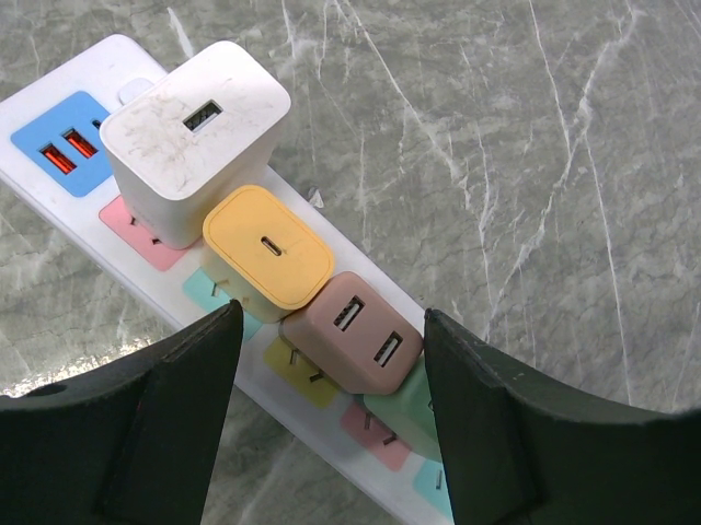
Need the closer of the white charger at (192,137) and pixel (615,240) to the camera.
white charger at (192,137)
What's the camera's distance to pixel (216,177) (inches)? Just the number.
5.0
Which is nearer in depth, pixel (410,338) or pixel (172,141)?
pixel (172,141)
